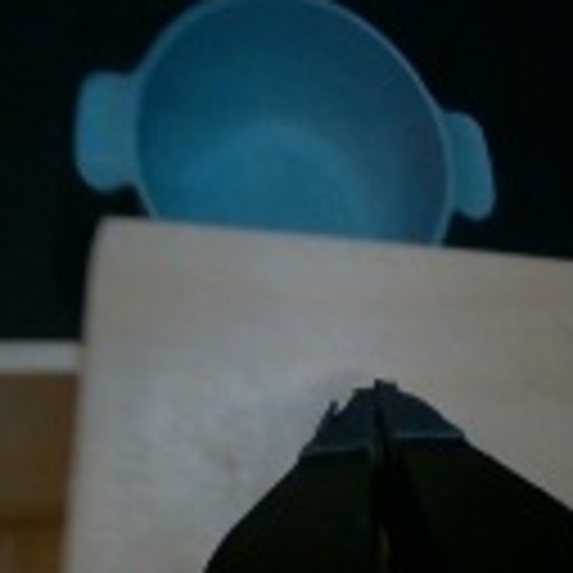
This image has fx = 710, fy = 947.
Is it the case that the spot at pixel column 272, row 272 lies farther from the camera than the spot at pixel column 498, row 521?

yep

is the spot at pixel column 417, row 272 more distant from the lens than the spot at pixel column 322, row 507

yep

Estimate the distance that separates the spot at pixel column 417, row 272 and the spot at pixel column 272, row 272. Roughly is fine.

about 0.04 m

